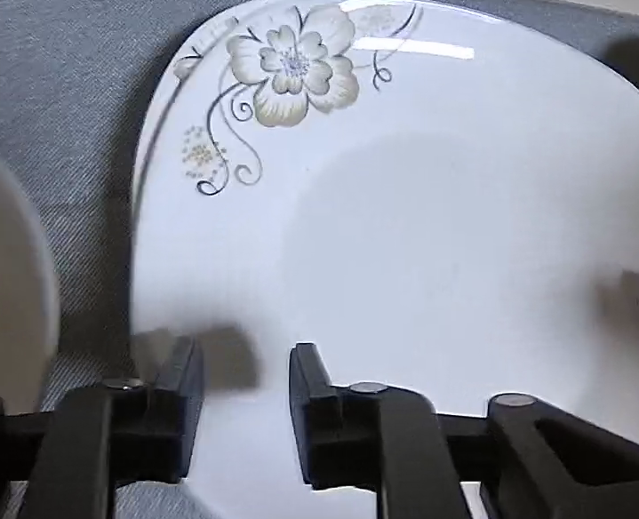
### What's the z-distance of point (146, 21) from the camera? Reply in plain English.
The z-distance from the camera to point (146, 21) is 232 millimeters.

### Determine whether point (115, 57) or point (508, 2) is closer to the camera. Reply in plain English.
In the comparison between point (115, 57) and point (508, 2), the closer to the camera is point (115, 57).

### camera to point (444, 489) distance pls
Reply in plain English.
Relative to the camera, point (444, 489) sits at a depth of 78 millimeters.

